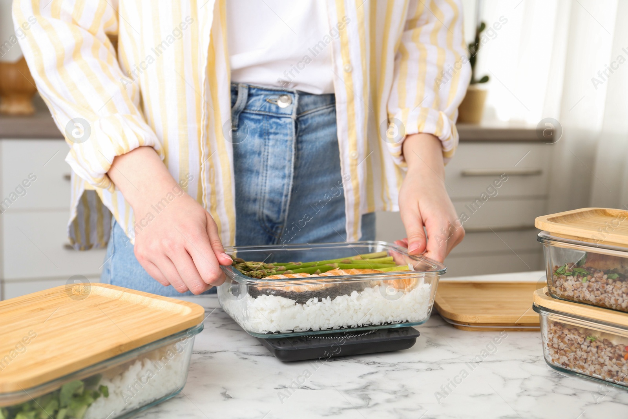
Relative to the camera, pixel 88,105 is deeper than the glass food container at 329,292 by 111 millimeters.
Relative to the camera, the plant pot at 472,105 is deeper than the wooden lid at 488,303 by 1123 millimeters.
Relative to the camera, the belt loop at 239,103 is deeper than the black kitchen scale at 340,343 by 167 millimeters.
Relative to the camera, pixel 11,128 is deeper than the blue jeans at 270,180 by 507 millimeters.
